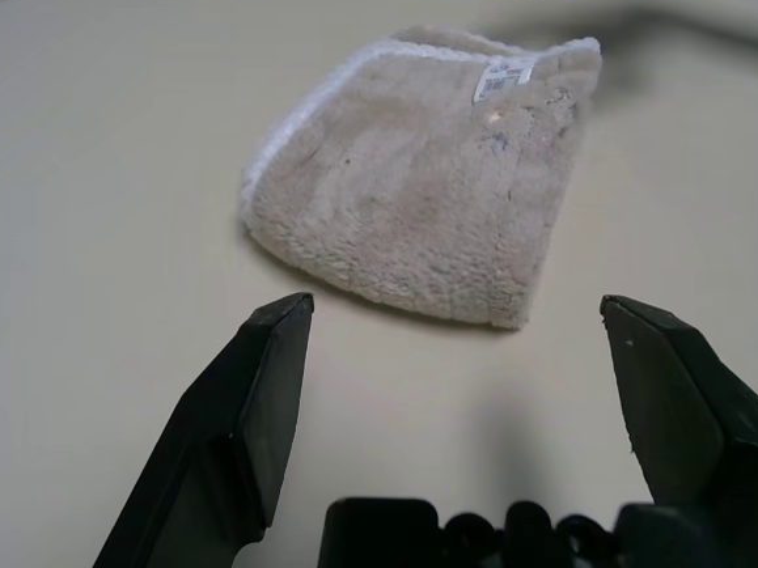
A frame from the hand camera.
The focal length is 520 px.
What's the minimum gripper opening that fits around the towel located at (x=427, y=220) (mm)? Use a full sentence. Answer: Edge to edge, the towel located at (x=427, y=220) spans 124 mm.
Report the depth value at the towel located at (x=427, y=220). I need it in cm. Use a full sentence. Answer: From where the picture was taken, the towel located at (x=427, y=220) is about 19 cm away.
